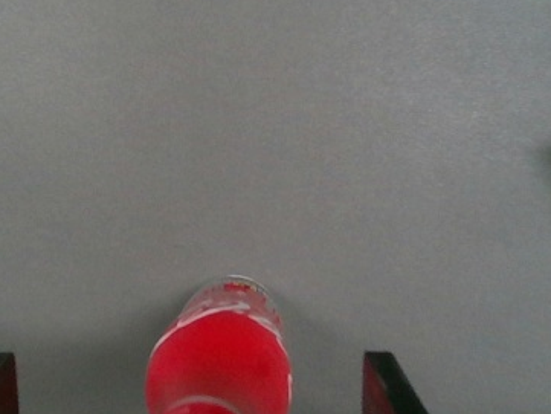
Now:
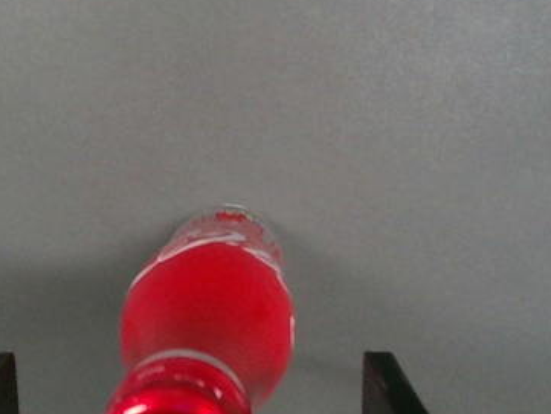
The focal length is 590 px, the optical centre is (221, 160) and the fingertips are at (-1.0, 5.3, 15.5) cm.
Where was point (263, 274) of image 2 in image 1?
[265, 337]
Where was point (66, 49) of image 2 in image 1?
[93, 138]
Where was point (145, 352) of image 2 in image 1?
[171, 399]
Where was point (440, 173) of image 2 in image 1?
[422, 247]
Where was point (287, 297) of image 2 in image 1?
[286, 358]
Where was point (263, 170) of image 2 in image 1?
[265, 245]
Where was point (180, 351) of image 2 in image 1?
[201, 397]
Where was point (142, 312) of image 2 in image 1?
[166, 368]
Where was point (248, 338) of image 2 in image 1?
[253, 389]
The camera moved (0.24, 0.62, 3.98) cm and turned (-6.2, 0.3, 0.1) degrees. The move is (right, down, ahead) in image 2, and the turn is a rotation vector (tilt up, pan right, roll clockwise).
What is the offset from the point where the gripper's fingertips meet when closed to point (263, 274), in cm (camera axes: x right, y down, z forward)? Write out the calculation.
Match in image 1: (265, 337)
Lens distortion: small
Without the rotation = (265, 337) rotated by (6.2, -0.3, -0.1) degrees = (261, 269)
Shift in y = 269 - 274 = -5 px, too small to triangulate
Estimated depth ~ 17.3 cm
Right of the camera = (x - centre x) * depth / focal length = (263 - 221) * 17.3 / 590 = 1.2 cm
Down from the camera = (y - centre y) * depth / focal length = (274 - 160) * 17.3 / 590 = 3.3 cm
Offset = (right, down, depth) - fingertips = (1.2, 3.3, 17.3) - (-1.0, 5.3, 15.5) = (2.2, -2.0, 1.8) cm
Between the fingers? no
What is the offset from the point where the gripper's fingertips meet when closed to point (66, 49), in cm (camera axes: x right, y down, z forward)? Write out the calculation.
Match in image 1: (93, 138)
Lens distortion: small
Without the rotation = (93, 138) rotated by (6.2, -0.3, -0.1) degrees = (88, 74)
Shift in y = 74 - 49 = 25 px
Pixels from centre = 74 - 160 = -86 px
Depth = (focal length * move down - pixels from centre * move ahead) / shift = (590 * 0.62 - (-86) * 3.98) / 25 = (365.8 - (-342.28)) / 25 = 708.08 / 25 = 28.3 cm
Right of the camera = (x - centre x) * depth / focal length = (66 - 221) * 28.3 / 590 = -7.4 cm
Down from the camera = (y - centre y) * depth / focal length = (49 - 160) * 28.3 / 590 = -5.3 cm
Offset = (right, down, depth) - fingertips = (-7.4, -5.3, 28.3) - (-1.0, 5.3, 15.5) = (-6.4, -10.6, 12.8) cm
Between the fingers? no
